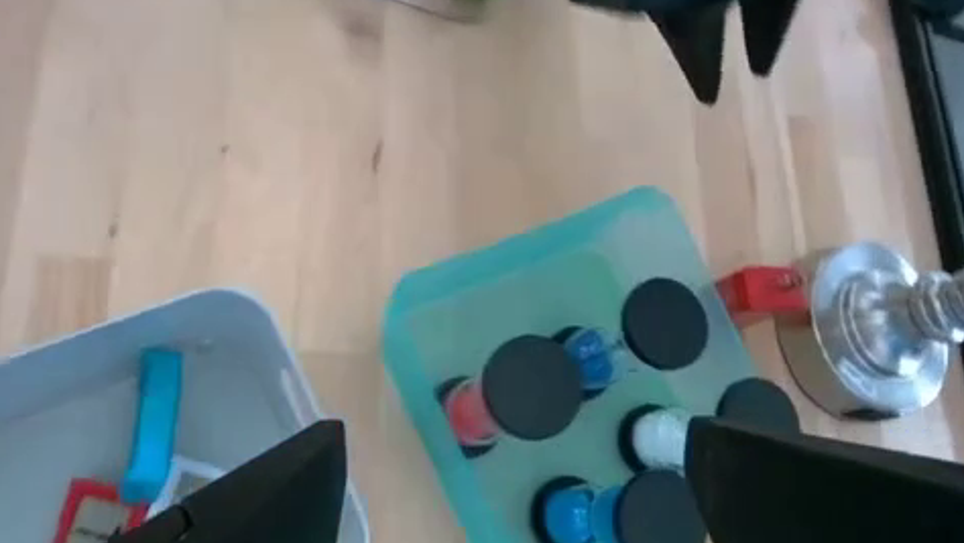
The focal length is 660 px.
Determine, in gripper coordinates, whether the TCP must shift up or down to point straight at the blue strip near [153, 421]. down
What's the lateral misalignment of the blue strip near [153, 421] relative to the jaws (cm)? left by 14.8 cm
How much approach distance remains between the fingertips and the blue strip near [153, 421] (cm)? 16.4 cm
